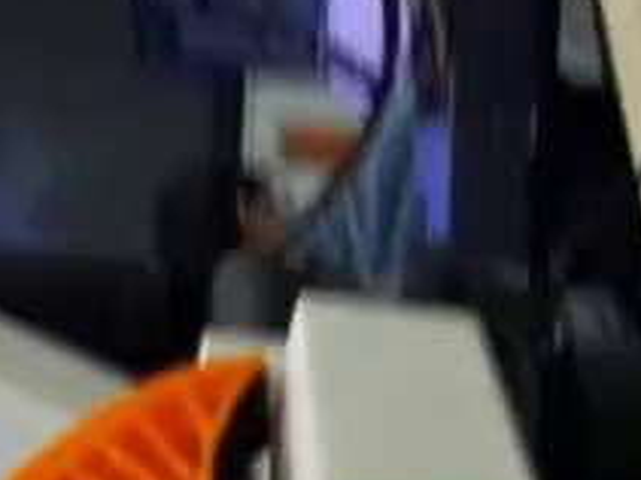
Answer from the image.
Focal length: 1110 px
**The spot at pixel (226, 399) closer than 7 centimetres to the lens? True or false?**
false

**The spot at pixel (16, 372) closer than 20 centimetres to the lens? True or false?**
false

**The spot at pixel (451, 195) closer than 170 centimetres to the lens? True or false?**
true

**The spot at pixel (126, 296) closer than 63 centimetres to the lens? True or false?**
true

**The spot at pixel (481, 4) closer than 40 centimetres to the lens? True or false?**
false

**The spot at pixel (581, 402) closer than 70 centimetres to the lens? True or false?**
true

